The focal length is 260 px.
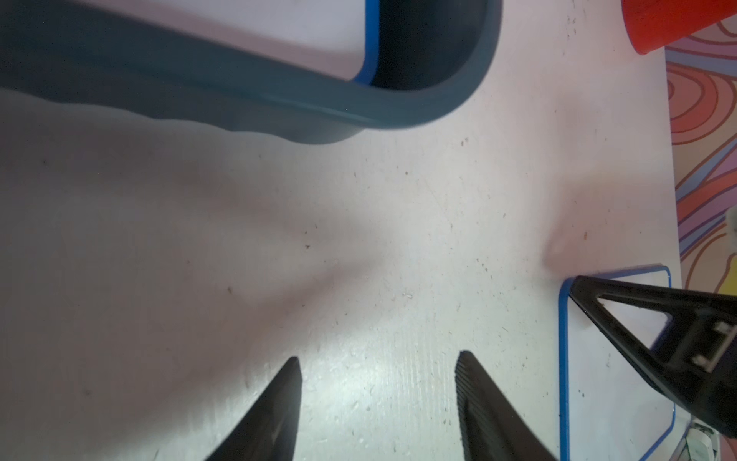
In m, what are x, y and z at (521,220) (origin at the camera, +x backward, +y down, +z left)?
(-0.203, -0.005, -0.121)

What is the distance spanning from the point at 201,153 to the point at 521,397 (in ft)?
0.837

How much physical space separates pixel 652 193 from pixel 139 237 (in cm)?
54.3

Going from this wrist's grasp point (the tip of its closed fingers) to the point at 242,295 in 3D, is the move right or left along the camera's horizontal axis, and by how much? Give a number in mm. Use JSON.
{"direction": "left", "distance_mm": 53}

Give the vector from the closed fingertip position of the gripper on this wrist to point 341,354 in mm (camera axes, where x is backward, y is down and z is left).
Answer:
(-33, 9, 14)

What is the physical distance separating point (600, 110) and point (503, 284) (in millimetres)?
241

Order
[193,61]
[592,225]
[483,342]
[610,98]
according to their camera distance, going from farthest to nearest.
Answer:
[610,98]
[592,225]
[483,342]
[193,61]

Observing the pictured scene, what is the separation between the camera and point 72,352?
84 millimetres

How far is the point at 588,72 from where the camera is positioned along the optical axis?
271 mm

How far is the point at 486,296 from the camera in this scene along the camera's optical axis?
0.181 m

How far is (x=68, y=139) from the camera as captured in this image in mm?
84

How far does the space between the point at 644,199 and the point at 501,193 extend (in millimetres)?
303

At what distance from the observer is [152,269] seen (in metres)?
0.094

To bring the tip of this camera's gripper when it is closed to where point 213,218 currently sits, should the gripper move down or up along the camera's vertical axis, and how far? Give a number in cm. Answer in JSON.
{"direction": "up", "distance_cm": 5.4}

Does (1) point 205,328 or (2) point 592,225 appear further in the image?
(2) point 592,225

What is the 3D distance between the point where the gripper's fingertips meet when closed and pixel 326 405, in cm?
4.7

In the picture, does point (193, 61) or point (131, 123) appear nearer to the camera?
point (193, 61)

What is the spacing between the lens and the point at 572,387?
23.4cm

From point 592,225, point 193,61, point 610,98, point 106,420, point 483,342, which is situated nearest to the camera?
point 193,61

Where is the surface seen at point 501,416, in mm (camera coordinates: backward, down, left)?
(-62, 43, -32)

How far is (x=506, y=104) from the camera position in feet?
0.651

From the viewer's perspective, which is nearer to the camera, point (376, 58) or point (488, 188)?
point (376, 58)

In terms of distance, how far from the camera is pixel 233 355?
0.348 ft

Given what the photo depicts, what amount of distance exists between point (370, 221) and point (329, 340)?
0.194 feet

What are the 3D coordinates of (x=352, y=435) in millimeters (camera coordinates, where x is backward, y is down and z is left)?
(-130, 99, 8)

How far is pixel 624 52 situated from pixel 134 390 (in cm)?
53.5

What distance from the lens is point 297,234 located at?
0.119 metres
